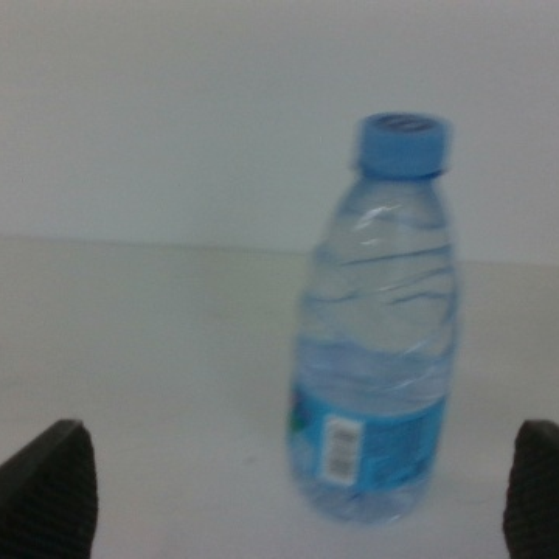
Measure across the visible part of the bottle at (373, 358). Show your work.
True size ≈ 16.7 cm
Edge pixels: (354, 521), (403, 114)
Size in the image = √((403 - 354)² + (521 - 114)²) = 410 px
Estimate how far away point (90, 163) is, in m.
0.499
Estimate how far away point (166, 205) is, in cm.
51.3
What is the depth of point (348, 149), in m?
0.486
